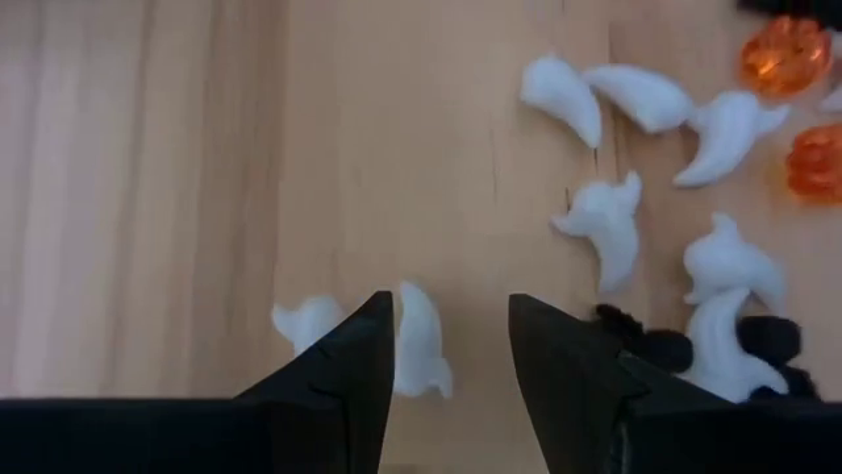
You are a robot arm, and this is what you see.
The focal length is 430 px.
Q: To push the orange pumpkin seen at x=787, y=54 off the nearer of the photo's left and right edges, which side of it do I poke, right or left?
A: left
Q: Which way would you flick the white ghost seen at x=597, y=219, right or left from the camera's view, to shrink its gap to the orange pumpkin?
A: right
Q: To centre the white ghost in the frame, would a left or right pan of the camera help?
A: right
